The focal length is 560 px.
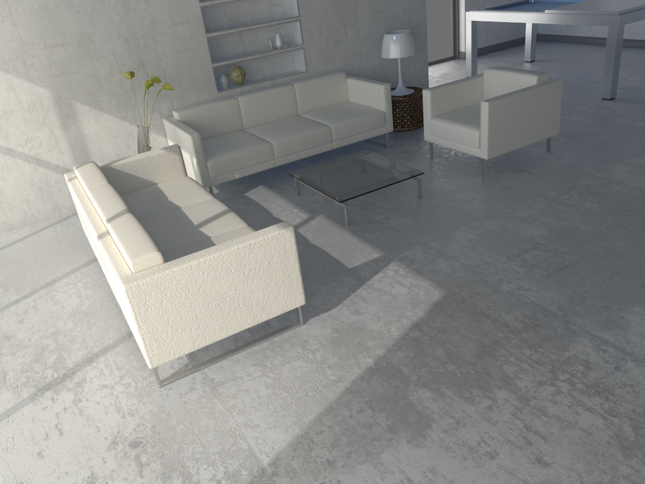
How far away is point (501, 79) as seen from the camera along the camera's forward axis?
462cm

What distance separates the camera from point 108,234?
2.78m

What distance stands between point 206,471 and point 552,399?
139 cm

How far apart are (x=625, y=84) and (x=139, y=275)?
19.4 feet

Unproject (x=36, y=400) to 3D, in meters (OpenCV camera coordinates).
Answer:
(-1.35, 0.75, 2.63)

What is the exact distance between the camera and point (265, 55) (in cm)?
518

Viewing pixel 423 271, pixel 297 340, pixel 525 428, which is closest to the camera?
pixel 525 428

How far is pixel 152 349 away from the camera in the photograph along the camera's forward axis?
2455 millimetres

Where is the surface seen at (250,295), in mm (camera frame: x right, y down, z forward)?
(-337, 249, 2613)

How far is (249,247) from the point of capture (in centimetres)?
252

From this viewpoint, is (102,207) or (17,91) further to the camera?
(17,91)

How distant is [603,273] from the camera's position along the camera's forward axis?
2.99 metres

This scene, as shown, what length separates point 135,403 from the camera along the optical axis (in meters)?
2.53

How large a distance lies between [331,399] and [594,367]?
1.13 m

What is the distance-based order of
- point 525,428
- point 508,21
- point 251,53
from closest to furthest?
point 525,428, point 251,53, point 508,21

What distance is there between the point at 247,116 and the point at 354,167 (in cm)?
128

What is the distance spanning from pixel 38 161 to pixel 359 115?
2.71 m

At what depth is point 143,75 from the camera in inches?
185

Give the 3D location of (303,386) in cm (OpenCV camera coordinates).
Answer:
(-8, 64, 250)

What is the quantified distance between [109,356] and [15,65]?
8.71ft

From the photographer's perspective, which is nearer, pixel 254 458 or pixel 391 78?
pixel 254 458

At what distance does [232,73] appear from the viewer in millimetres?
5170

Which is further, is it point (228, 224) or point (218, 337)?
point (228, 224)
